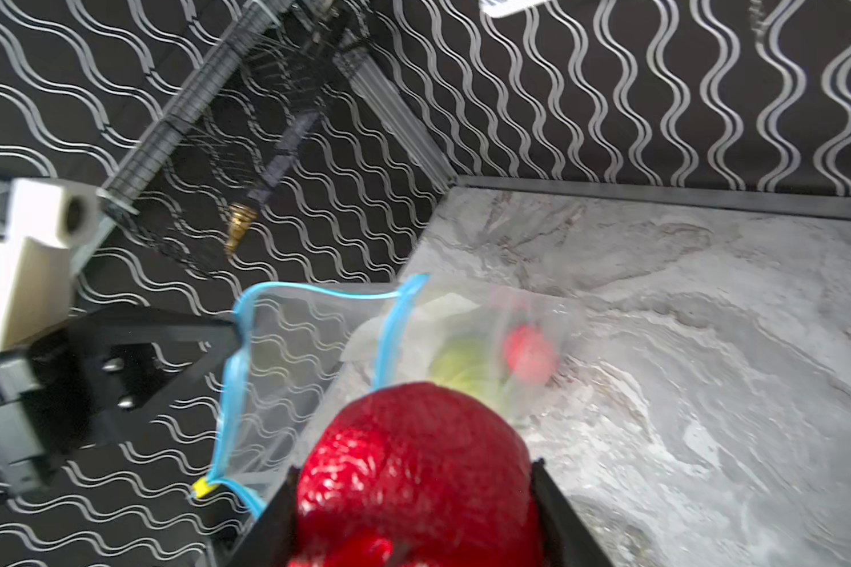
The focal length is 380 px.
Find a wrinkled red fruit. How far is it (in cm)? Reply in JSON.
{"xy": [417, 467], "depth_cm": 7.1}
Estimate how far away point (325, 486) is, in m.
0.07
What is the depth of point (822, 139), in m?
0.34
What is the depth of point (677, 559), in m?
0.29
